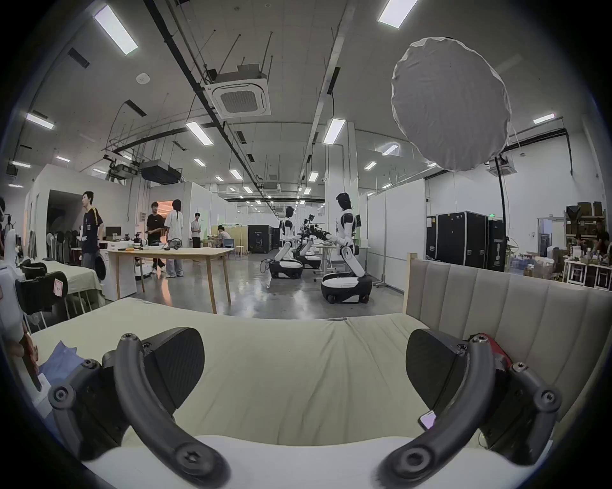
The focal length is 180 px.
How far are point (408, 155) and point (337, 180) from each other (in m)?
4.10

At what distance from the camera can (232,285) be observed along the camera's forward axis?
3.22 meters

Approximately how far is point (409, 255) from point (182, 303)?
8.954 feet

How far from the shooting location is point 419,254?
7.352 ft

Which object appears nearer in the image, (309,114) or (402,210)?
(402,210)

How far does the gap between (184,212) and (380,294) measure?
703.2 cm

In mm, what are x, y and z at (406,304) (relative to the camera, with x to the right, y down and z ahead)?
(614, 367, 958)

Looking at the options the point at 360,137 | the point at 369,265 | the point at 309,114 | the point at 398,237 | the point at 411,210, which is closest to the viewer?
the point at 411,210

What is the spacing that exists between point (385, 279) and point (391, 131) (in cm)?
598.6

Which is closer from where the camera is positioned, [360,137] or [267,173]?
[360,137]

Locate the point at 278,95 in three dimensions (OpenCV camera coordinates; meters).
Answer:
(-0.826, -4.436, 4.146)

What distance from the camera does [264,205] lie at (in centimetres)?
831.9

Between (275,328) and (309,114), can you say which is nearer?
(275,328)

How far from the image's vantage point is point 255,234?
8.05 metres

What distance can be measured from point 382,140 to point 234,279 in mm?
7436

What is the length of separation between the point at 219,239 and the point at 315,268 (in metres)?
3.68

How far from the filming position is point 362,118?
510.4 cm

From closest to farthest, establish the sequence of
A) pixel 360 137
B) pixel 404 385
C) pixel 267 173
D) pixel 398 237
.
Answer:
pixel 404 385
pixel 398 237
pixel 360 137
pixel 267 173

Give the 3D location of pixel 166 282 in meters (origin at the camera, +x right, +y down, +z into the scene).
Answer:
(-2.861, 0.786, 2.944)

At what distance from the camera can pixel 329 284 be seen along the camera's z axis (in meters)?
2.41

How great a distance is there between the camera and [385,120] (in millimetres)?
4982

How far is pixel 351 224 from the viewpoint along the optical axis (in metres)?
2.29

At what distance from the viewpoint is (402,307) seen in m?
2.10
